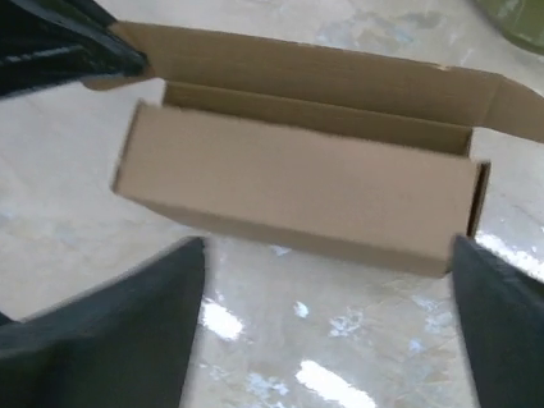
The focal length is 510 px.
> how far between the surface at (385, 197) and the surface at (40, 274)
About 27.5 centimeters
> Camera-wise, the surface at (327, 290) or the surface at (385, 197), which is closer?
The surface at (385, 197)
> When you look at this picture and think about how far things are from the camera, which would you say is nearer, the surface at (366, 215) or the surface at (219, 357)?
The surface at (366, 215)
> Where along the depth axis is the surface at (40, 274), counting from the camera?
About 38.8 centimeters
